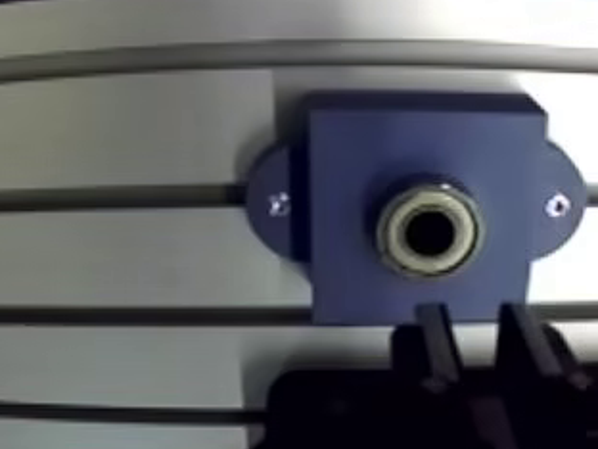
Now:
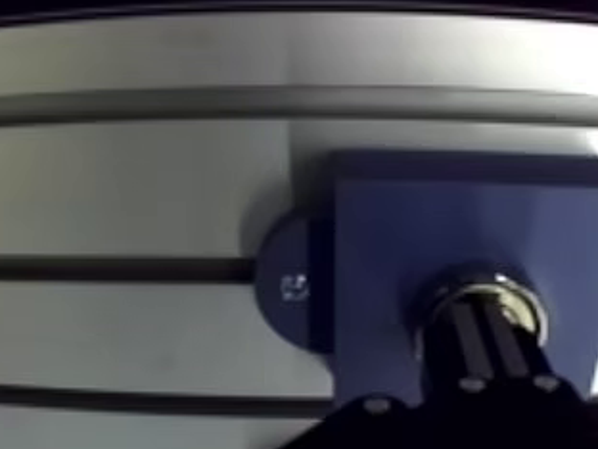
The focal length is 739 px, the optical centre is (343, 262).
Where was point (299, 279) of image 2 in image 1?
[283, 197]
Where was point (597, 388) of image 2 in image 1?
[531, 297]
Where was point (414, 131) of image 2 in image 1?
[373, 76]
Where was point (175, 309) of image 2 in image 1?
[179, 231]
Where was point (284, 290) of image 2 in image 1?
[270, 208]
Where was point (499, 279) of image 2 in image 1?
[442, 189]
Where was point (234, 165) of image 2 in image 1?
[228, 107]
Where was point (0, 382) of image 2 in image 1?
[27, 304]
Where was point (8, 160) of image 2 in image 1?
[40, 108]
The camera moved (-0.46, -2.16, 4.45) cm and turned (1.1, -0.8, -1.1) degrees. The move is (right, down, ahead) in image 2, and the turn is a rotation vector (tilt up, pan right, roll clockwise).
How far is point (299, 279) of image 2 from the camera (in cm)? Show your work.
In image 1: (283, 197)
Lens distortion: small
With the camera's turn undone = (283, 197) rotated by (-1.1, 0.8, 1.1) degrees = (295, 210)
Parallax in y = 210 - 279 = -69 px
Pixels from centre = 210 - 262 = -52 px
Depth = (focal length · move down - pixels from centre · move ahead) / parallax = (739 · (-2.16) - (-52) · 4.45) / (-69) = (-1596.24 - (-231.4)) / (-69) = -1364.84 / (-69) = 19.8 cm
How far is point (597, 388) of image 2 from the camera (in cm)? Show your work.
In image 1: (531, 297)
Lens distortion: too large to triangulate
Estimated depth ≈ 23.2 cm
